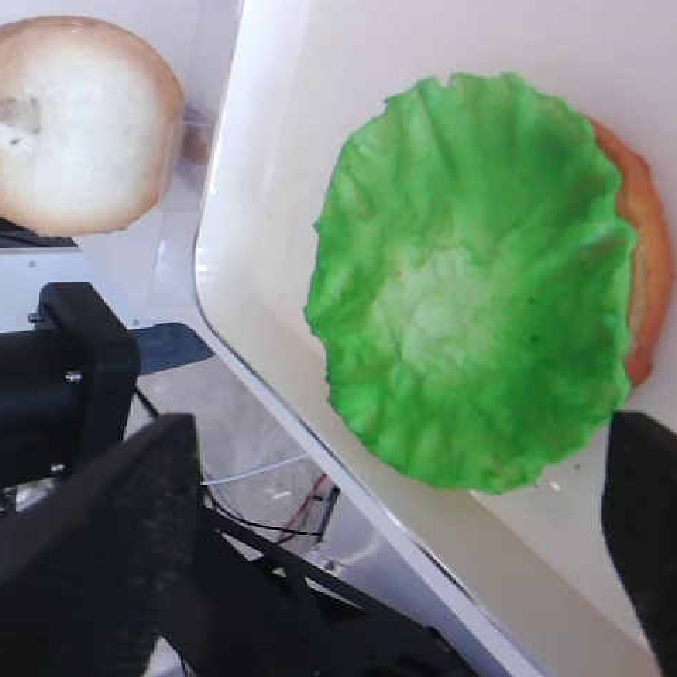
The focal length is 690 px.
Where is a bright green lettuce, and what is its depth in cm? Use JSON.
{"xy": [466, 310], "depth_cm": 18.7}
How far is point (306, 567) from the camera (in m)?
0.510
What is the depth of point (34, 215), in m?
0.293
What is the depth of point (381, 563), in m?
0.597
